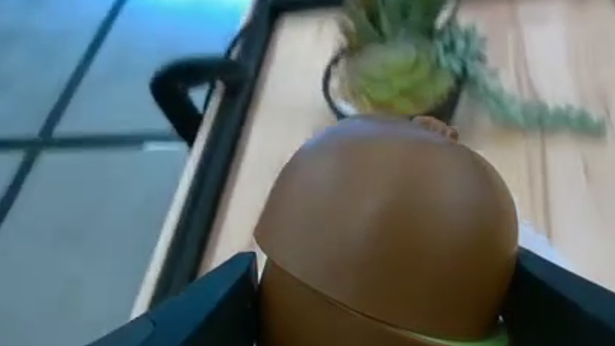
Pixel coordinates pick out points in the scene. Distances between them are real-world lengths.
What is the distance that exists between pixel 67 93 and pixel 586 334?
7.420 ft

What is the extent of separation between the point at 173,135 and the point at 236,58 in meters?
1.319

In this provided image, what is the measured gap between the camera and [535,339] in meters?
0.085

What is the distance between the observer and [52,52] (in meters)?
2.277

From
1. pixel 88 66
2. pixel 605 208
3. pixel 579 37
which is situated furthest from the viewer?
pixel 88 66

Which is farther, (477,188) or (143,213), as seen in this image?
(143,213)

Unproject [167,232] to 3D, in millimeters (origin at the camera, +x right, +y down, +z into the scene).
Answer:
(-107, 46, 383)

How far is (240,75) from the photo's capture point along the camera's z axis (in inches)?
17.95

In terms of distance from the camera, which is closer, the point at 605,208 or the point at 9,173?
the point at 605,208

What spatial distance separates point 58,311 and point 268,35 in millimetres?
1280

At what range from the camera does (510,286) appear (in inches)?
3.67

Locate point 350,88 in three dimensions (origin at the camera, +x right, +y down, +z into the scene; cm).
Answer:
(2.9, -5.7, 33.8)

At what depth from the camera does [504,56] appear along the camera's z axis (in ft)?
1.328

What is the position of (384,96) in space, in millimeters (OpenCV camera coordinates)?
(51, -50, 321)

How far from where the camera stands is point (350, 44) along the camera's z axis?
0.358 meters

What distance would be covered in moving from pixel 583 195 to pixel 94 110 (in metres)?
1.925

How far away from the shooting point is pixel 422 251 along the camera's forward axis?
80mm

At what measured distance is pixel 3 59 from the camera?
7.748 ft

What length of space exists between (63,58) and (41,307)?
3.966 ft

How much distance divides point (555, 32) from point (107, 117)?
176.8 centimetres

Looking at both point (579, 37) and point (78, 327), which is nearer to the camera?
point (579, 37)

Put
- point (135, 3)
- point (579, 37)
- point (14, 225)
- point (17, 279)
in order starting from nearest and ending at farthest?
point (579, 37), point (17, 279), point (14, 225), point (135, 3)

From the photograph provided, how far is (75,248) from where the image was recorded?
155.9 centimetres
